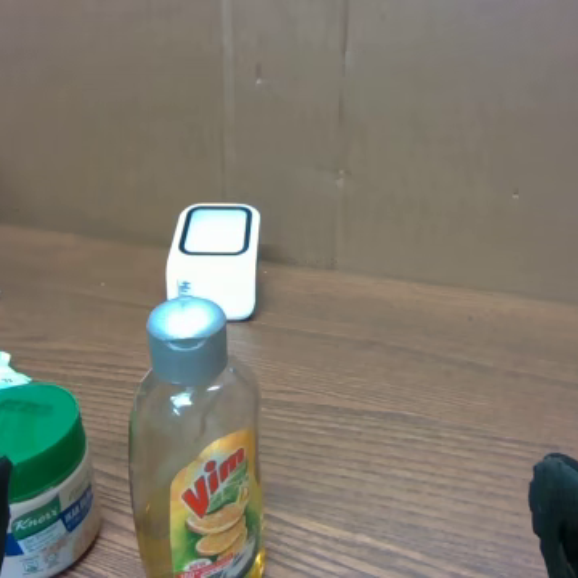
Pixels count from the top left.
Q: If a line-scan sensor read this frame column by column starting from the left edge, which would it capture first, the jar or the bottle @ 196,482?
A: the jar
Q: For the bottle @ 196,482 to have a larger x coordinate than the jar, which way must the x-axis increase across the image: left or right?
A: right
